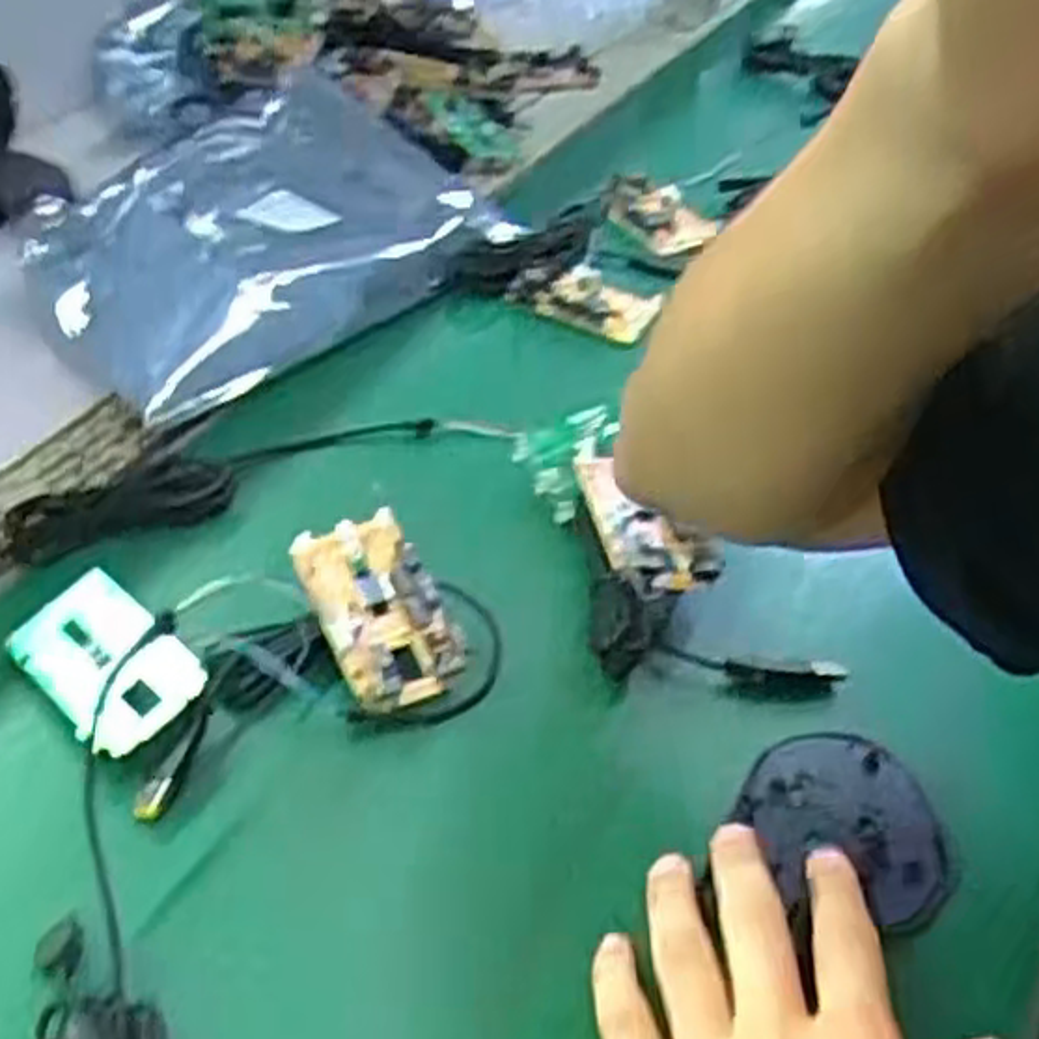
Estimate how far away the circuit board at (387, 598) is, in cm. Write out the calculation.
Endpoints: (341, 520), (426, 703)
Real span ≈ 7.7 cm
Span in the image = sqrt((426 - 341)^2 + (703 - 520)^2) = 202 px
Focal length ≈ 1230 px
Distance = focal length * real span / span in the image = 1230 * 7.7 / 202 = 46.9 cm
